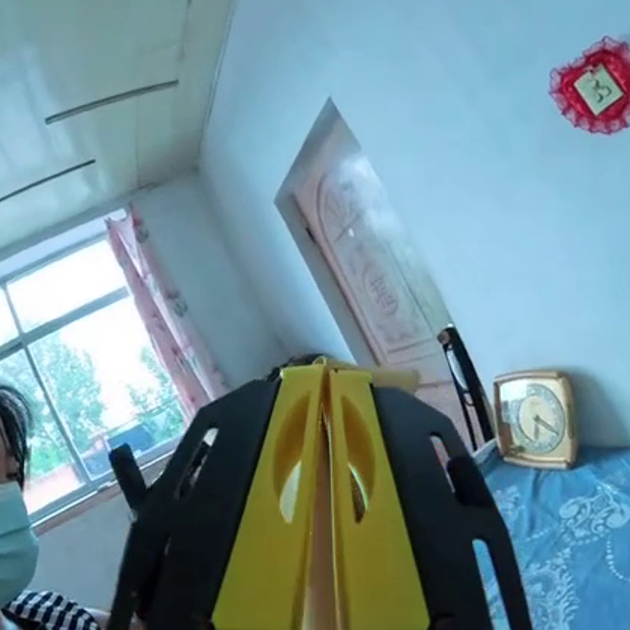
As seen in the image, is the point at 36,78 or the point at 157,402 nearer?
the point at 36,78

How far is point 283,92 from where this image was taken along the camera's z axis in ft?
9.358

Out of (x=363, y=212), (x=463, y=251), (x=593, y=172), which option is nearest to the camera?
(x=593, y=172)

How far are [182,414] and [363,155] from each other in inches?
127.02

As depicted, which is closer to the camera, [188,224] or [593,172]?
[593,172]

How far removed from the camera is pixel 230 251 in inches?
192.86

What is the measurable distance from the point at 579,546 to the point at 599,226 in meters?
1.132

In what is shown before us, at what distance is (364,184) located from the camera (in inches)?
105.37

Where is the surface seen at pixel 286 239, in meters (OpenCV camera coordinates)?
(-0.251, -0.671, 3.738)

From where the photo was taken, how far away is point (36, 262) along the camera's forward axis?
4521 mm

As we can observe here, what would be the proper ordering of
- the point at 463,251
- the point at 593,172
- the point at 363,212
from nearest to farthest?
the point at 593,172 → the point at 463,251 → the point at 363,212

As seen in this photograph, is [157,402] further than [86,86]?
Yes

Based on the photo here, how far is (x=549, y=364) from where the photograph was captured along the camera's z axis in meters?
1.751

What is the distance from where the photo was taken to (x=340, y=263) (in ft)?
11.098

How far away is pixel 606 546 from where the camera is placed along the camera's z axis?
3.361 feet

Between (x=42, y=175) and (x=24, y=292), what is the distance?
1587 mm

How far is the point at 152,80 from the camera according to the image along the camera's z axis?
3247 millimetres

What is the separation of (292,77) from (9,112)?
2201mm

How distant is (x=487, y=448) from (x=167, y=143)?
4195 mm

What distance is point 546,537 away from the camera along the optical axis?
1247mm

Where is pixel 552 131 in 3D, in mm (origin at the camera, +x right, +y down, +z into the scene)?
(861, -704, 1360)

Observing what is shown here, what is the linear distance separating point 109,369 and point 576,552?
182.43 inches

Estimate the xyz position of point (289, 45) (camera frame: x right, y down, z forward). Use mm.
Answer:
(-170, -1794, 2543)
